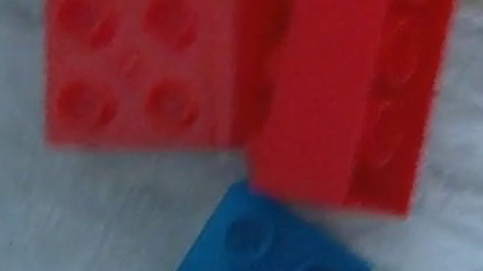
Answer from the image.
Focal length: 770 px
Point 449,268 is 0 mm above the table.
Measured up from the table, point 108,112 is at 21 mm.
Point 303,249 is 19 mm above the table.
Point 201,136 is 18 mm above the table.
